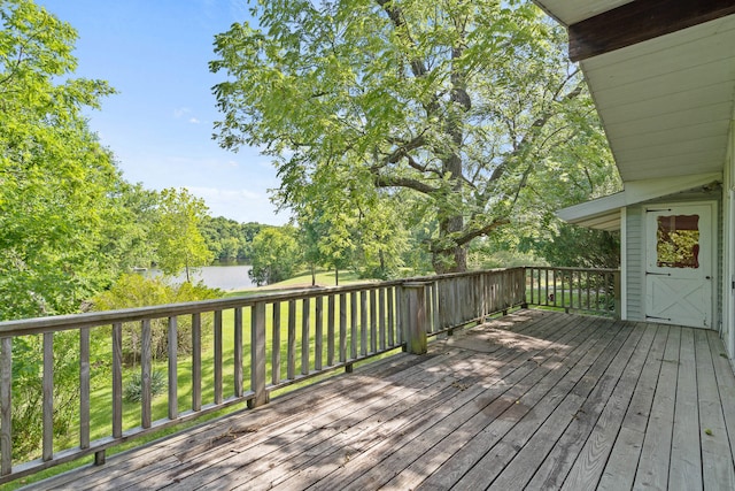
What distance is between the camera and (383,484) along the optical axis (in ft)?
6.00

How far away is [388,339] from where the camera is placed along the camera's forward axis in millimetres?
4164

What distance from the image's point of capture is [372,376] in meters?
3.51

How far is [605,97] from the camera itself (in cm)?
370

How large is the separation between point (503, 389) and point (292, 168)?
499cm

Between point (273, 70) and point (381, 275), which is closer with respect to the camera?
point (273, 70)

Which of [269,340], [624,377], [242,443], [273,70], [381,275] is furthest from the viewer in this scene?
[381,275]

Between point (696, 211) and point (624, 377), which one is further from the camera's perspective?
point (696, 211)

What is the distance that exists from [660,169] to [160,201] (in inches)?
530

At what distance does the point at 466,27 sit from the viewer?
6.49m

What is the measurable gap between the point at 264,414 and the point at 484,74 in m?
6.72

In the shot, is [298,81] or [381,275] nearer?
[298,81]

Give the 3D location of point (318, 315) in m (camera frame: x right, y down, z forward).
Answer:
(-0.46, 0.66, 3.41)

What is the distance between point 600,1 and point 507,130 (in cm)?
557

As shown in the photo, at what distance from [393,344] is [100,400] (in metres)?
4.75

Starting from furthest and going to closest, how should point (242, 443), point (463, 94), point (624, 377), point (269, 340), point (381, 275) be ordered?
1. point (381, 275)
2. point (269, 340)
3. point (463, 94)
4. point (624, 377)
5. point (242, 443)

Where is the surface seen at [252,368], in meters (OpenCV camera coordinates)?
(-0.93, 0.99, 2.90)

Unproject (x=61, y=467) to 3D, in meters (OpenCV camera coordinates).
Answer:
(-2.72, 1.97, 3.20)

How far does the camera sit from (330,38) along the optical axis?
5.73m

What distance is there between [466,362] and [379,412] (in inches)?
62.9

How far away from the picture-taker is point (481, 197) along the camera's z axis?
24.0 ft

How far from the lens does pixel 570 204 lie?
933 cm

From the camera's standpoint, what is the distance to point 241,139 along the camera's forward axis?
8.09 meters
